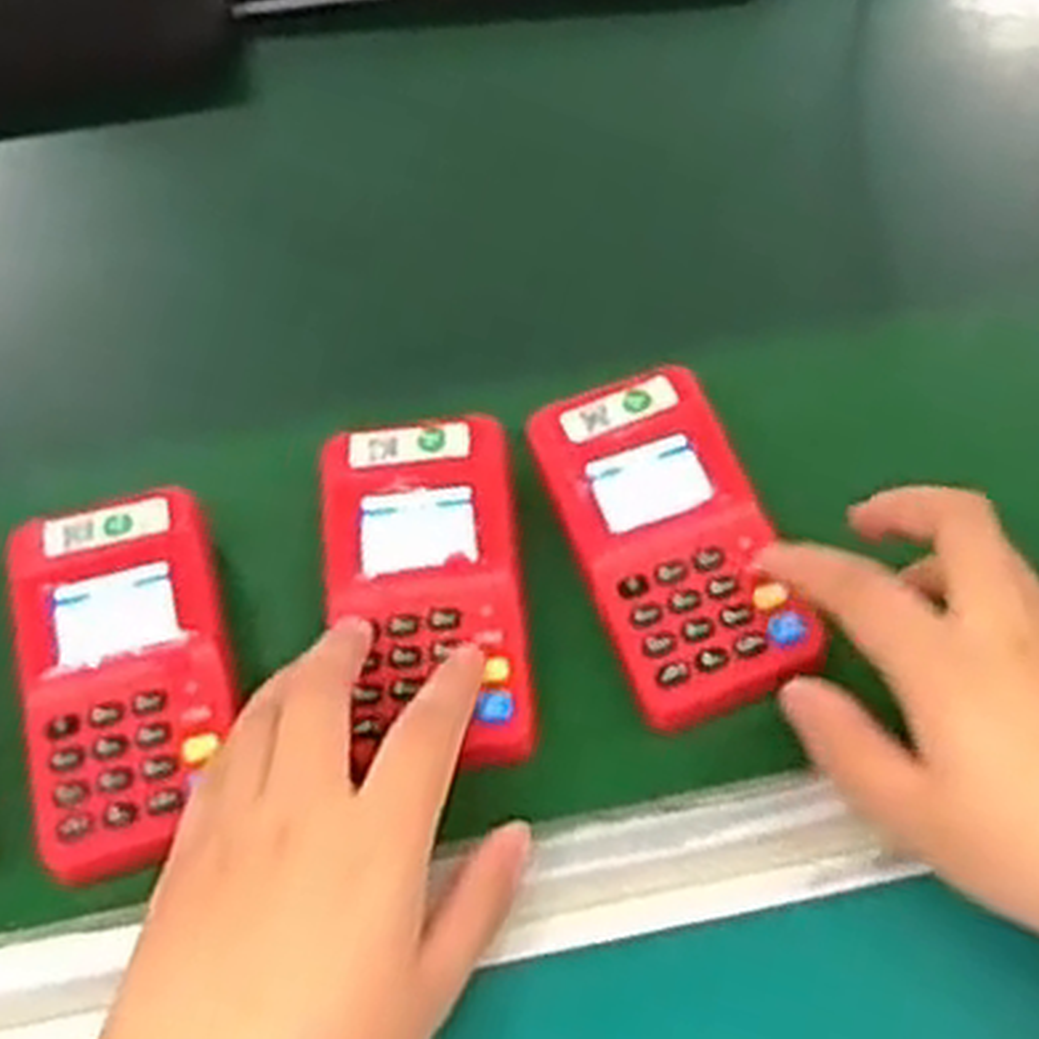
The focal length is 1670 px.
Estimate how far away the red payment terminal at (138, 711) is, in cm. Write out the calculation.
Opposite edges: (110, 501), (150, 866)
True size ~ 11.6 cm
Apparent size = sqrt((150 - 110)**2 + (866 - 501)**2) = 367 px
Distance = focal length * true size / apparent size = 1670 * 11.6 / 367 = 52.8 cm
